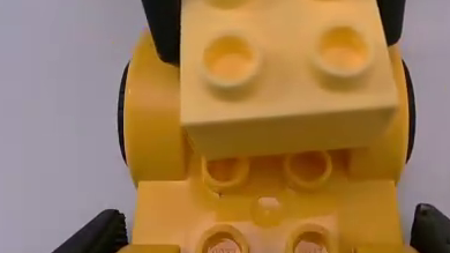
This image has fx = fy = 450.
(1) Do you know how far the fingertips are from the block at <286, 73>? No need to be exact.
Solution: 4 cm
